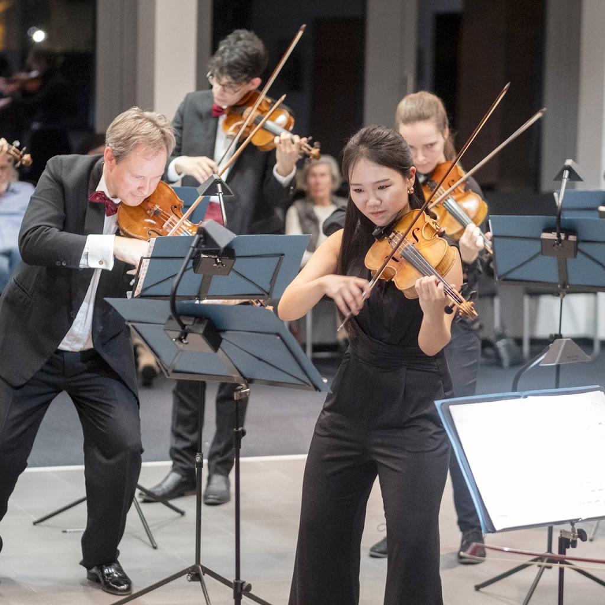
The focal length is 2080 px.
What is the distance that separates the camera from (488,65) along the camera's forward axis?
16.2 metres

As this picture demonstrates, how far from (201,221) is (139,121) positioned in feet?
2.05

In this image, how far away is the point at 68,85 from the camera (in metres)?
13.7

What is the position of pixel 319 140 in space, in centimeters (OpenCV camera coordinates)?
(13, -121, 1546)

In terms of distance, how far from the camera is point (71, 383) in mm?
6285

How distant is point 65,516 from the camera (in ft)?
25.8

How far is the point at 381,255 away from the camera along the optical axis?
15.7 feet

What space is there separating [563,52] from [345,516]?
11.8 m

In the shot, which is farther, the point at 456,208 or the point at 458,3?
the point at 458,3

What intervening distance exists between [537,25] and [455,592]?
33.8 ft

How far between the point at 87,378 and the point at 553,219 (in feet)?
4.91

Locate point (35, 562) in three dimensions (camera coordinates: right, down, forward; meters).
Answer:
(-0.88, 0.86, 6.88)

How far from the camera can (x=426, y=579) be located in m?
4.69

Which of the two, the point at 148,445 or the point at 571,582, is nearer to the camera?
the point at 571,582

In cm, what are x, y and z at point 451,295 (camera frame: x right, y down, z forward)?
(34, -2, 471)

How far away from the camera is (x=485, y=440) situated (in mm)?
4844

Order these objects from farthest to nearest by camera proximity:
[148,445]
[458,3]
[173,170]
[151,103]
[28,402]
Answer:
[458,3] → [151,103] → [148,445] → [173,170] → [28,402]

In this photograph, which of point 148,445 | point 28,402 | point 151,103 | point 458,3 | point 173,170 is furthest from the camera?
point 458,3

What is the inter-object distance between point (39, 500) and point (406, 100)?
2.35 m

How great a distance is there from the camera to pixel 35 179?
44.8ft

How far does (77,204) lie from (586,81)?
34.1 ft

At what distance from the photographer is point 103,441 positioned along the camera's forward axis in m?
6.28

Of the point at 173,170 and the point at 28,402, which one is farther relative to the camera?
the point at 173,170
